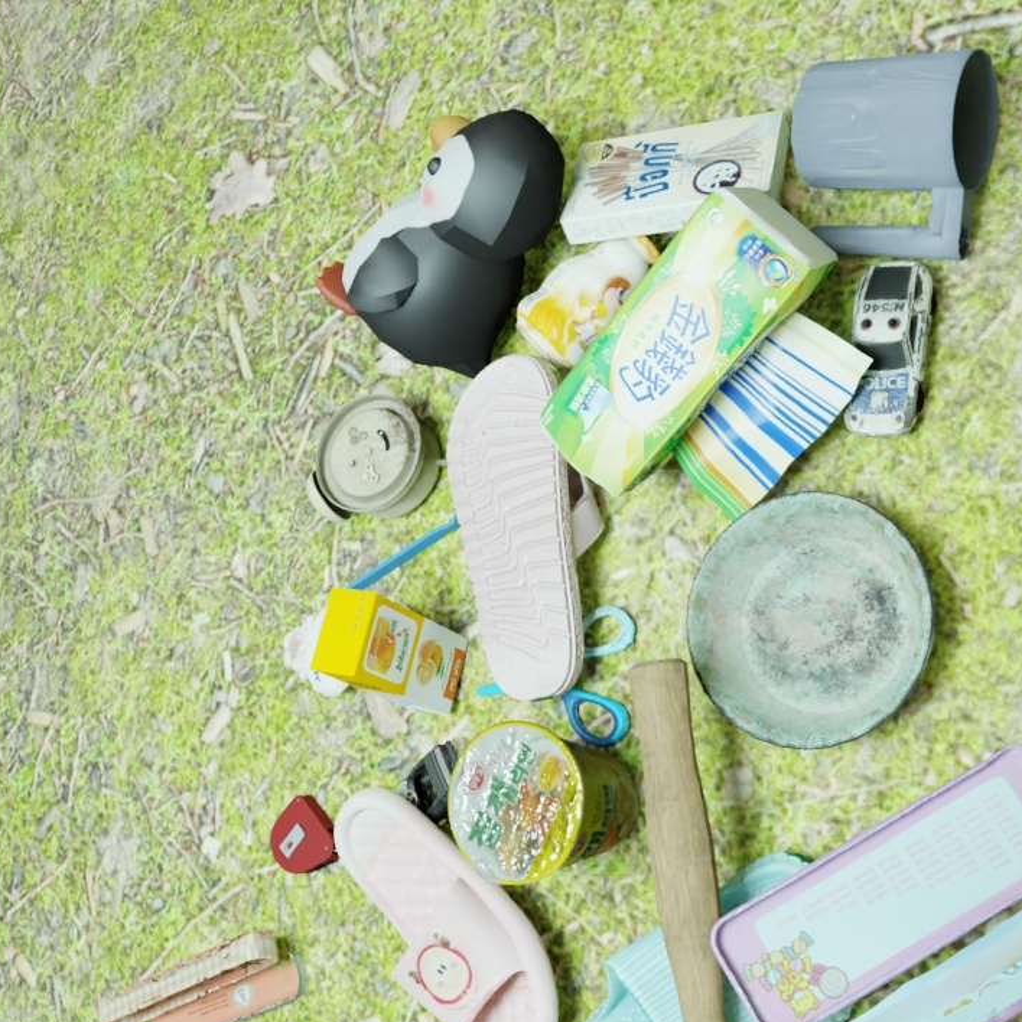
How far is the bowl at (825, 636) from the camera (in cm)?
81.9
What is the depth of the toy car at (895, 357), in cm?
82.4
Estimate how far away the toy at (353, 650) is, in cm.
101.8
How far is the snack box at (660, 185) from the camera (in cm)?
91.0
